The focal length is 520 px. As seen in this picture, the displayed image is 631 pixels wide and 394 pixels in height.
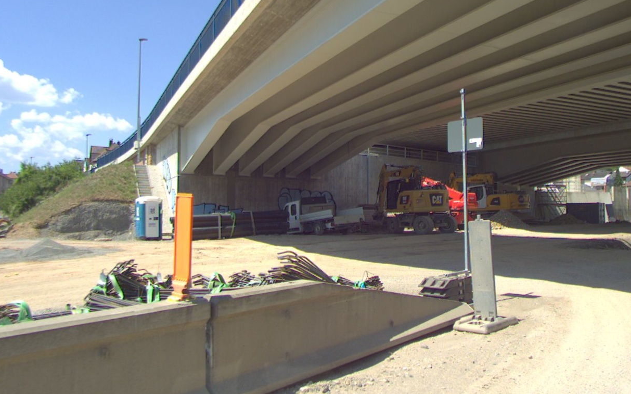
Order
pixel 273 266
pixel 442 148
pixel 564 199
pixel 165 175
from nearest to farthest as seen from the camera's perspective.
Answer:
pixel 273 266, pixel 165 175, pixel 442 148, pixel 564 199

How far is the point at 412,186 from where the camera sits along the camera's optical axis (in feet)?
99.7

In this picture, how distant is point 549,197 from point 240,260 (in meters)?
47.9

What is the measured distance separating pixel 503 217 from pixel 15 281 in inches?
1124

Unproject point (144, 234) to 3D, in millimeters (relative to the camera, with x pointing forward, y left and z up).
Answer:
(27590, 9082, -1892)

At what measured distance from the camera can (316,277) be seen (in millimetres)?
11494

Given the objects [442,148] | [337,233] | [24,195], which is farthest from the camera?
[24,195]

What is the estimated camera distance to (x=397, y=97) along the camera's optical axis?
20903mm

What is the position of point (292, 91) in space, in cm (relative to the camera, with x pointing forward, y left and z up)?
(2158, 98, 426)

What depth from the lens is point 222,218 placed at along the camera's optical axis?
27.2 meters

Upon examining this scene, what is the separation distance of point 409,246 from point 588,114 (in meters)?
20.5

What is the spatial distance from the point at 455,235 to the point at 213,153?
15.7m

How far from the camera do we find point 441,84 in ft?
59.1

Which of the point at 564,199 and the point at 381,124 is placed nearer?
the point at 381,124

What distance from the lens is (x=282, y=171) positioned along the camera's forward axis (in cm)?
3583

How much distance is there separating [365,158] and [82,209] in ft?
67.8

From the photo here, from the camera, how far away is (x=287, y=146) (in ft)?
105

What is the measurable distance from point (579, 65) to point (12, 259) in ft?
66.9

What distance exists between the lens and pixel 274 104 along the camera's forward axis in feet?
77.3

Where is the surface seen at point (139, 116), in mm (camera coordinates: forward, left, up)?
(39734, 13520, 5940)

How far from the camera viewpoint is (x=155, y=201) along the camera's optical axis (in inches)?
1099

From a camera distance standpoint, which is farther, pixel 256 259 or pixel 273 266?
pixel 256 259

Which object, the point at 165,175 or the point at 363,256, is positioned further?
the point at 165,175
